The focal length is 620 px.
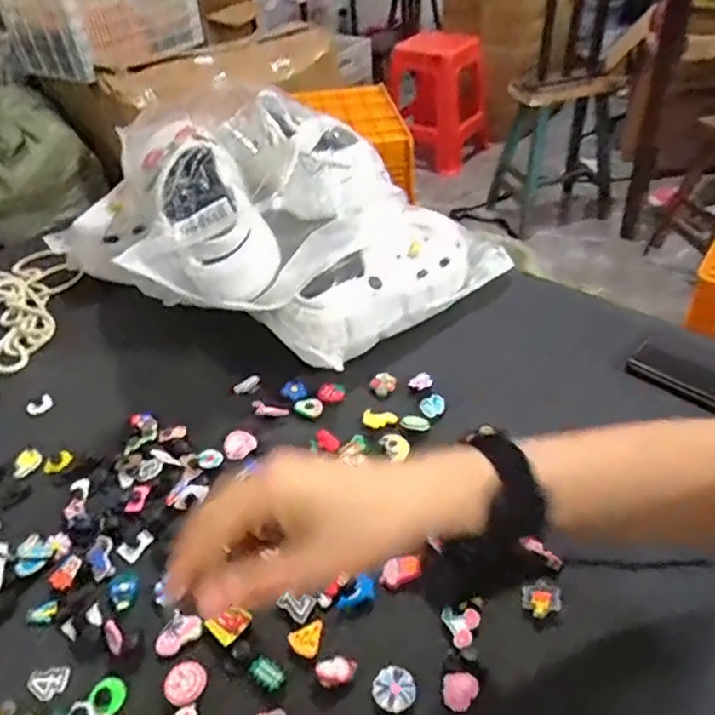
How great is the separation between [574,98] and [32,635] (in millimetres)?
2182

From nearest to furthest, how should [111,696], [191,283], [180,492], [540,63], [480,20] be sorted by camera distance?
[111,696], [180,492], [191,283], [540,63], [480,20]

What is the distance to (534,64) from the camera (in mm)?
2134

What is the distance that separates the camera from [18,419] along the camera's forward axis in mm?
614

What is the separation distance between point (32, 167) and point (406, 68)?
1.519 metres

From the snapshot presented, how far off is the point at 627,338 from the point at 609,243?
157.5 cm

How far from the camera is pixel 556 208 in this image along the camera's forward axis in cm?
236.5

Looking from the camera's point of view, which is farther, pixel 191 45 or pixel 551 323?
pixel 191 45

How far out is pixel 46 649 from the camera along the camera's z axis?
43.3 cm

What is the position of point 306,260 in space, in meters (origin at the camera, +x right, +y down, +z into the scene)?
(-0.051, -0.098, 0.618)

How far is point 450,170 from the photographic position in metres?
2.639

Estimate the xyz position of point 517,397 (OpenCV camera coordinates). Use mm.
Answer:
(184, 46, 707)

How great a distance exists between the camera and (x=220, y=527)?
0.296m

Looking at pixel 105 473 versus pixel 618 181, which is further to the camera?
pixel 618 181

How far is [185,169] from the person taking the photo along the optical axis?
0.589m

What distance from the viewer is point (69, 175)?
2266 mm

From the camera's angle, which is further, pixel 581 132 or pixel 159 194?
pixel 581 132

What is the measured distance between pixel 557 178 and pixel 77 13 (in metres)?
1.816

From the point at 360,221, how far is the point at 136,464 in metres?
0.315

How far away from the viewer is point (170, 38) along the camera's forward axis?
8.148 feet

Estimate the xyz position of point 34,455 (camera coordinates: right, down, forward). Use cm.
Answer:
(-29.8, 9.1, 56.7)

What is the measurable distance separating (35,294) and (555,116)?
1.905m

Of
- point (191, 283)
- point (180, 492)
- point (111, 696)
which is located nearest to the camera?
point (111, 696)
